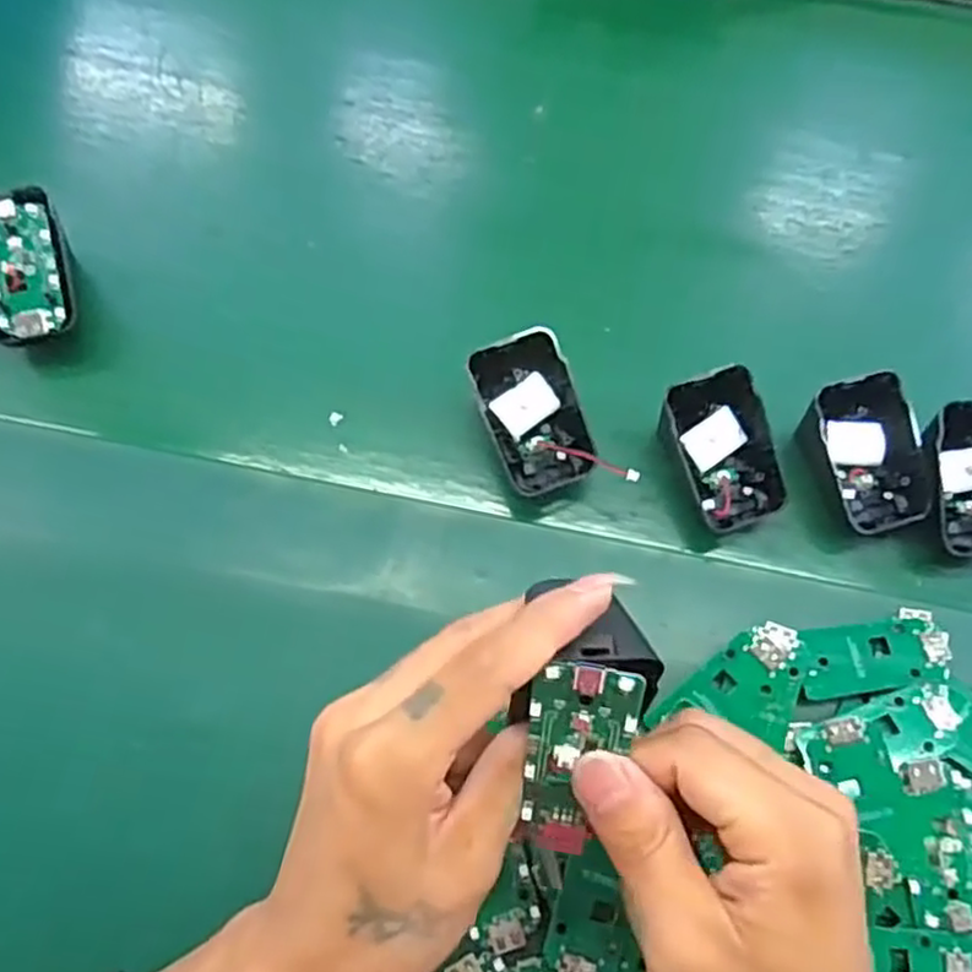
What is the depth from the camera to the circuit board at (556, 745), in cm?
24.8
